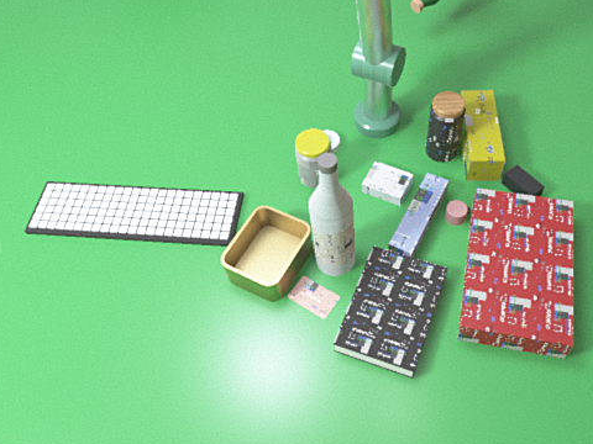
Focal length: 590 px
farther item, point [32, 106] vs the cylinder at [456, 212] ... point [32, 106]
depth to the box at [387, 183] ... 122 cm
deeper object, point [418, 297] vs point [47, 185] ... point [47, 185]
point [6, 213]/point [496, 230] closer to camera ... point [496, 230]
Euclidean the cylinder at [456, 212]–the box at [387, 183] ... 16 cm
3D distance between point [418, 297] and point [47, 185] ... 82 cm
